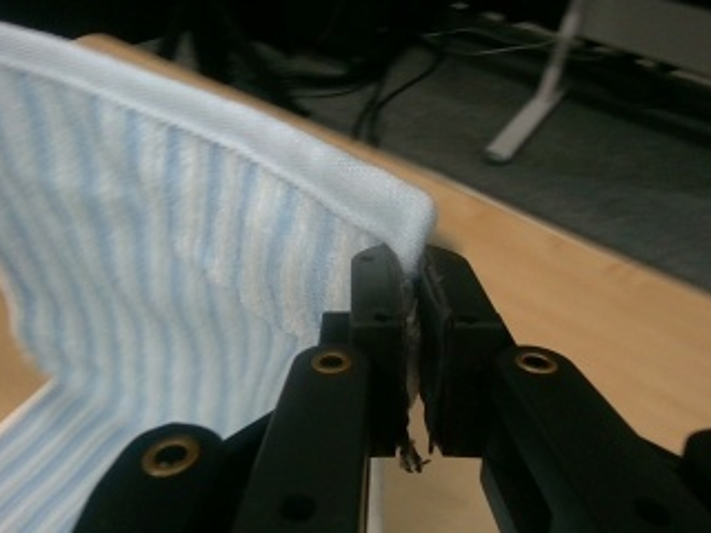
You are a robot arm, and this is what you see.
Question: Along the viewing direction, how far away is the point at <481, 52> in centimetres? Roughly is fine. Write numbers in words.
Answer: One hundred ninety-seven centimetres

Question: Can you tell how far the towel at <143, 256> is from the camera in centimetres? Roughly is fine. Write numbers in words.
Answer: Twenty centimetres

